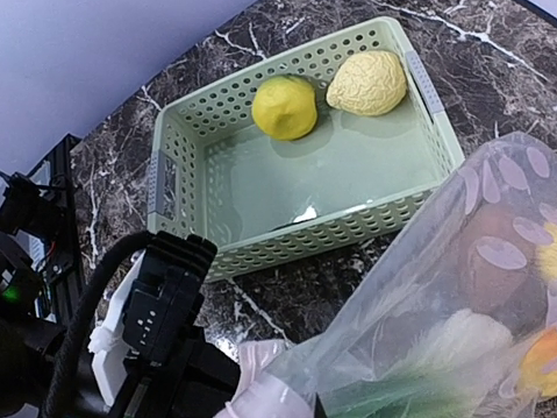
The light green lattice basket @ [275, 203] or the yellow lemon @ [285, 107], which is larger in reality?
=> the light green lattice basket
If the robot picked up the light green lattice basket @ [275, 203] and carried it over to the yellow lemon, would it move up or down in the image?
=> up
